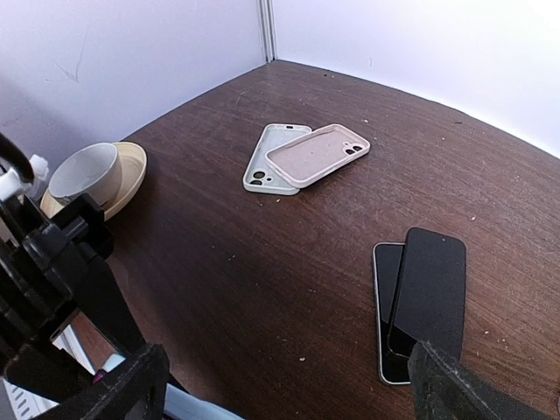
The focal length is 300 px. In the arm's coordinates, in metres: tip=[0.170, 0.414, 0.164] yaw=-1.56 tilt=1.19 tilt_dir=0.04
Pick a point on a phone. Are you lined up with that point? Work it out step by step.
Phone: at (429, 301)
Spot straight below the gripper: (306, 409)
Gap right in the picture ~ 0.119 m
Gap up in the picture ~ 0.084 m
Picture right, in the arm's axes = (cos(yaw), sin(yaw)) = (cos(-1.56), sin(-1.56)) = (0.011, -1.000)
Picture up, in the arm's axes = (-sin(yaw), cos(yaw)) = (1.000, 0.011)
Move = gap right * picture right + gap up * picture up = 0.119 * (0.011, -1.000) + 0.084 * (1.000, 0.011) = (0.085, -0.118) m
Goal = tip + move = (0.170, 0.414) + (0.085, -0.118) = (0.255, 0.296) m
Distance to move = sqrt(0.085**2 + (-0.118)**2) = 0.145 m
Lined up (within 0.02 m)? 0.145 >= 0.02, so no
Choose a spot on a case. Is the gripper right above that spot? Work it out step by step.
Case: at (324, 150)
Spot straight below the gripper: (306, 409)
Gap right in the picture ~ 0.043 m
Gap up in the picture ~ 0.320 m
Picture right, in the arm's axes = (cos(yaw), sin(yaw)) = (cos(-1.56), sin(-1.56)) = (0.011, -1.000)
Picture up, in the arm's axes = (-sin(yaw), cos(yaw)) = (1.000, 0.011)
Move = gap right * picture right + gap up * picture up = 0.043 * (0.011, -1.000) + 0.320 * (1.000, 0.011) = (0.320, -0.039) m
Goal = tip + move = (0.170, 0.414) + (0.320, -0.039) = (0.490, 0.375) m
Distance to move = sqrt(0.320**2 + (-0.039)**2) = 0.322 m
Lined up (within 0.02 m)? 0.322 >= 0.02, so no
